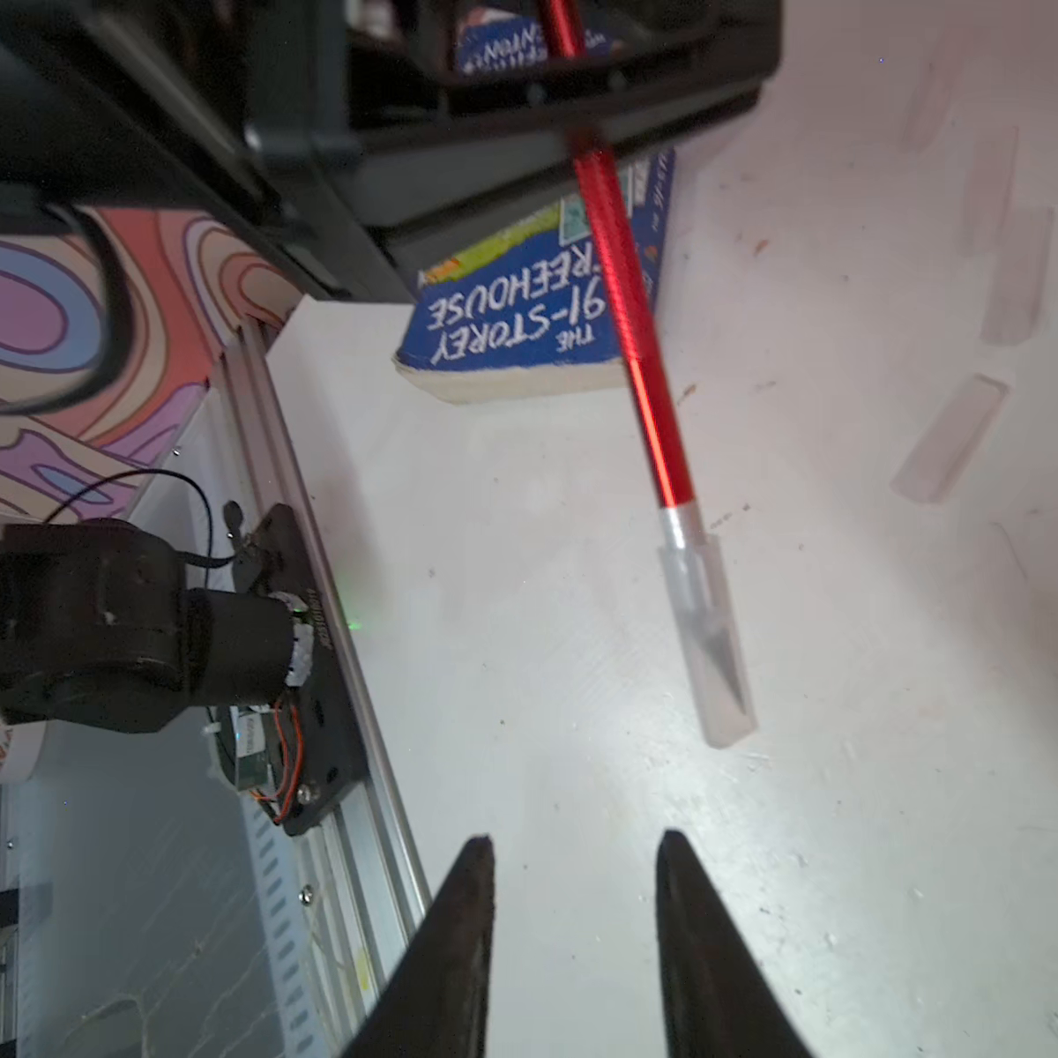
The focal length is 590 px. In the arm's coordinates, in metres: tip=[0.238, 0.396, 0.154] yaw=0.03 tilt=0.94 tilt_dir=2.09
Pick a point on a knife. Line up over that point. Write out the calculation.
Knife: pixel (630, 339)
Going straight down, the gripper lands at: (799, 803)
Offset right in the picture ≈ 0.013 m (as if seen from straight overhead; perspective puts the point's pixel left of the landing spot)
Offset up in the picture ≈ 0.087 m
Picture right, in the arm's axes = (cos(yaw), sin(yaw)) = (cos(0.03), sin(0.03)) = (1.000, 0.030)
Picture up, in the arm's axes = (-sin(yaw), cos(yaw)) = (-0.030, 1.000)
Move = offset right * picture right + offset up * picture up = 0.013 * (1.000, 0.030) + 0.087 * (-0.030, 1.000) = (0.010, 0.087) m
Target = tip + move = (0.238, 0.396) + (0.010, 0.087) = (0.248, 0.483) m
Length of the move = sqrt(0.010^2 + 0.087^2) = 0.088 m
Lined up before moving (within 0.02 m)? 0.088 >= 0.02, so no
